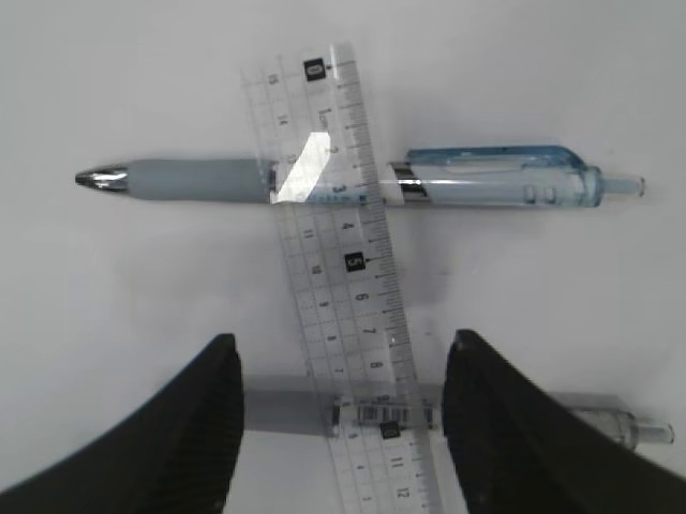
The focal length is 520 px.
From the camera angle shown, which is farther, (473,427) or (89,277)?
(89,277)

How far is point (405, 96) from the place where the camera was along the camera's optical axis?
0.14m

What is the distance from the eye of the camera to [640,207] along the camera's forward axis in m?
0.14

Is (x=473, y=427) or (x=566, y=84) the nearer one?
(x=473, y=427)

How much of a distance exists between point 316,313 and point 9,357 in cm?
10.0

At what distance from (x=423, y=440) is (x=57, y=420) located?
0.381 feet

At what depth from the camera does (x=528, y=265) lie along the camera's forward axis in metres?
0.15

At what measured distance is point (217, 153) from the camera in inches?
5.82

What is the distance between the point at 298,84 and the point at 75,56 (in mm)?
62

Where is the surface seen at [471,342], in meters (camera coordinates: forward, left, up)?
(0.109, -0.026, -0.022)

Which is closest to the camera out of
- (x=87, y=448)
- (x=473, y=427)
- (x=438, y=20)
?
(x=87, y=448)

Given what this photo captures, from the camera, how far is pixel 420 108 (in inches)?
5.60

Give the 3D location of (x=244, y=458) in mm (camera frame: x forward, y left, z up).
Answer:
(169, 32, -71)

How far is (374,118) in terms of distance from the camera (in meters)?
0.14

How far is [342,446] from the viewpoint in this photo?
0.516 ft

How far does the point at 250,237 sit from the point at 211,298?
22 millimetres

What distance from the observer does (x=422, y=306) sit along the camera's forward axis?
0.503 ft
